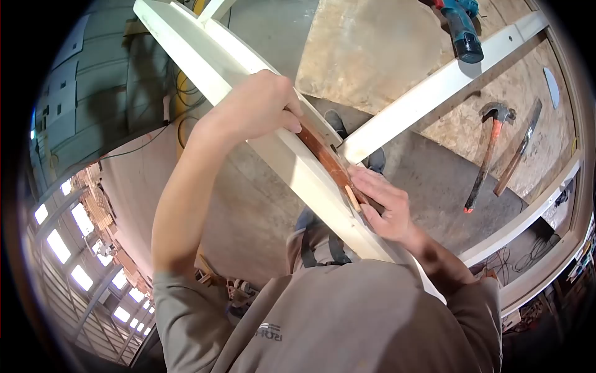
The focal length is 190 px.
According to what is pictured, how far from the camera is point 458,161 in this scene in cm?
111.9

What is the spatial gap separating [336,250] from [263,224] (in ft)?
4.988

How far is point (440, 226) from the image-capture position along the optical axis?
137.9 cm

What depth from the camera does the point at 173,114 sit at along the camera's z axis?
139.0 centimetres

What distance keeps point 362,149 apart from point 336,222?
143mm

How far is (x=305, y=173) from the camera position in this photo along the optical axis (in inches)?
10.23

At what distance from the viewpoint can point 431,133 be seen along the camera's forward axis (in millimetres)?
312

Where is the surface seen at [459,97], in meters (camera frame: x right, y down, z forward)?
(0.275, -0.182, 0.260)

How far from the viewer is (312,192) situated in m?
0.273

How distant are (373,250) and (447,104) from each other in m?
0.308

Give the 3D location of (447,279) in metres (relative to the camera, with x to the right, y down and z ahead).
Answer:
(0.266, 0.181, 0.294)

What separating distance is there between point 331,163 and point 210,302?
282 millimetres

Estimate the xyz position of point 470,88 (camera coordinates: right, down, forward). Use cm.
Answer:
(30.0, -20.2, 24.3)

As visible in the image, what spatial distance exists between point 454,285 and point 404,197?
0.743 feet

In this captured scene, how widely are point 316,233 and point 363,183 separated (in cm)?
28.9

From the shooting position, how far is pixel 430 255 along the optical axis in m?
0.300

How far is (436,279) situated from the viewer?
32.1cm

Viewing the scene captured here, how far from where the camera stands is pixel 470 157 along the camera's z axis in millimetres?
309
